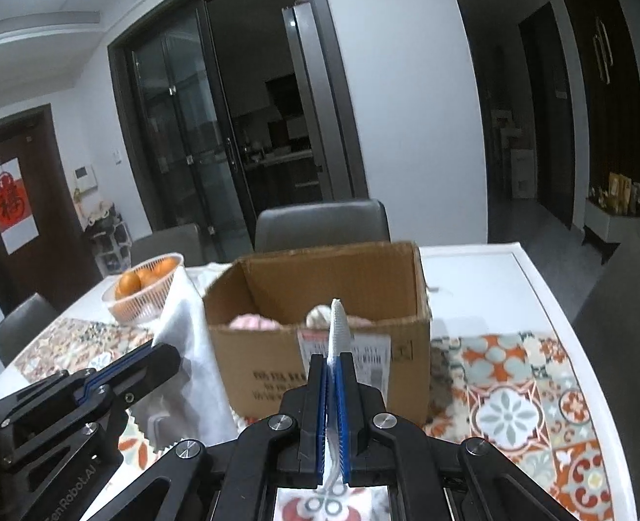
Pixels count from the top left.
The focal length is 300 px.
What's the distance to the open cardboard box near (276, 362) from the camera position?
Depth: 25.6 cm.
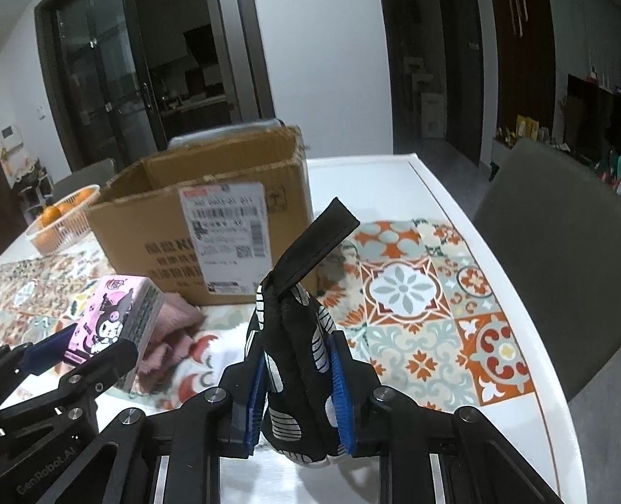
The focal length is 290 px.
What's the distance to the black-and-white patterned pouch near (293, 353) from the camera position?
Depth: 9.3 cm.
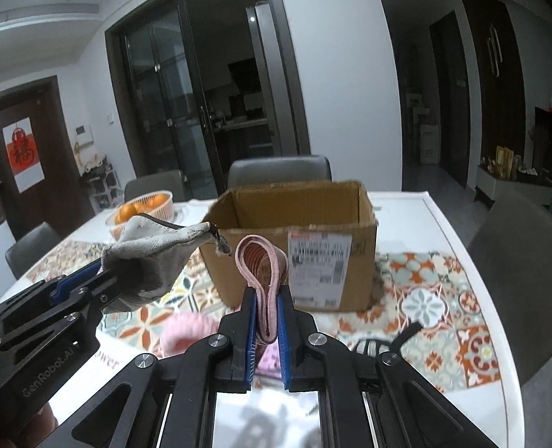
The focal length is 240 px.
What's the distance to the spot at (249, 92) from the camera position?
Depth: 337.9 cm.
